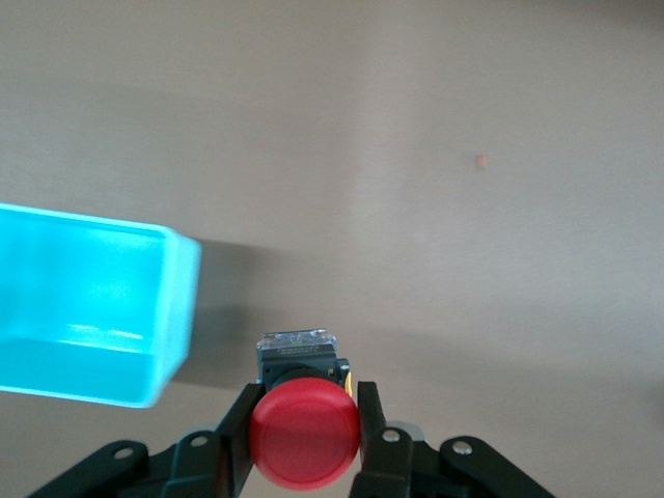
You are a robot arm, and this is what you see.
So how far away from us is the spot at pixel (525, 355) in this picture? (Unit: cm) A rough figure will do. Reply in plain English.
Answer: The distance between the lens and the spot at pixel (525, 355) is 31 centimeters.
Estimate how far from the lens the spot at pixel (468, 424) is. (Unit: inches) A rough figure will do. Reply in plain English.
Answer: In camera coordinates, the spot at pixel (468, 424) has a depth of 12 inches.
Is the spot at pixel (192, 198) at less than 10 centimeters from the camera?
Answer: No
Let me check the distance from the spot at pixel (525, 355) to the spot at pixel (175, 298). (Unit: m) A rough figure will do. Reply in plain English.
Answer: The estimated distance from the spot at pixel (175, 298) to the spot at pixel (525, 355) is 0.26 meters.
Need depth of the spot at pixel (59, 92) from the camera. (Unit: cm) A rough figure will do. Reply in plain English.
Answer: In this image, the depth of the spot at pixel (59, 92) is roughly 30 centimeters.
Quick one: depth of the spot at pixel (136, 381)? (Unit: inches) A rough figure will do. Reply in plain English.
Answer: The z-distance from the camera to the spot at pixel (136, 381) is 10 inches.
